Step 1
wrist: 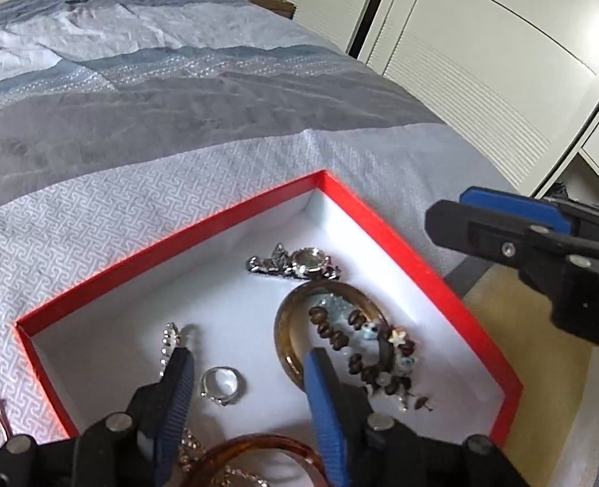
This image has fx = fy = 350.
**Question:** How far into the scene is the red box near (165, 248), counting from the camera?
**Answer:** approximately 0.158 m

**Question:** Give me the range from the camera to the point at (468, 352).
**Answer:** approximately 0.206 m

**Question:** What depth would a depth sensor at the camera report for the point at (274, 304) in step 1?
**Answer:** approximately 0.198 m

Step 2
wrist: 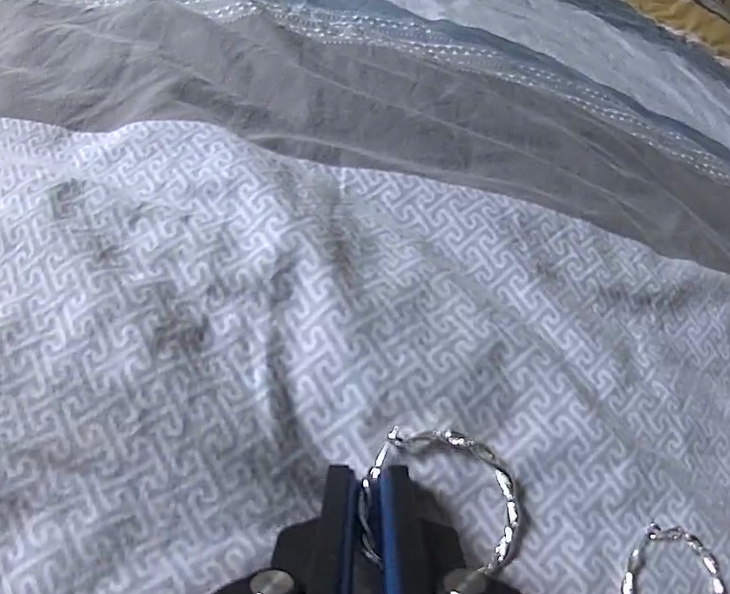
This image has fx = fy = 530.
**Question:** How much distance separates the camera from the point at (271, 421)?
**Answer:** approximately 0.117 m

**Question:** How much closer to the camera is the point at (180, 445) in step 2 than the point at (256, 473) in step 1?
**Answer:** 0.026 m

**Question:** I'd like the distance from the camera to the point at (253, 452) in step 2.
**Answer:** approximately 0.111 m

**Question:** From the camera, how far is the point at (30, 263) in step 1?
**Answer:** approximately 0.154 m

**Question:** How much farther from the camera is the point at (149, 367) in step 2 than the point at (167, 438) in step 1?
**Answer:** 0.045 m

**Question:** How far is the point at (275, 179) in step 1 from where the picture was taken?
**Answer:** approximately 0.263 m

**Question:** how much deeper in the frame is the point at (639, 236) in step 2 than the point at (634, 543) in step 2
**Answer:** approximately 0.093 m

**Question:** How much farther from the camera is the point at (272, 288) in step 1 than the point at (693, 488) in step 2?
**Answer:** 0.069 m

